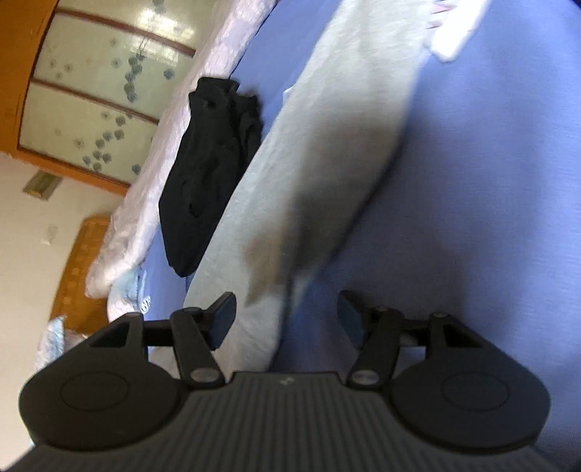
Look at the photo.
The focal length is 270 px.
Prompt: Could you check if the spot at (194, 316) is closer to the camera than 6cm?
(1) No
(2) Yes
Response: 1

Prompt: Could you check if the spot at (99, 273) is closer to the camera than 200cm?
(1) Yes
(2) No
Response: 1

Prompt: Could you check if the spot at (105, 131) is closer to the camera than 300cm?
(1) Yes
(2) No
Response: 1

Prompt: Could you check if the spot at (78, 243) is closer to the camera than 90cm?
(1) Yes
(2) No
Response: 2

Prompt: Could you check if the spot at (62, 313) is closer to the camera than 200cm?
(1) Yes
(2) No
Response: 1

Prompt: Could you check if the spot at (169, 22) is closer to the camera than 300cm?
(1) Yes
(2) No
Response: 1

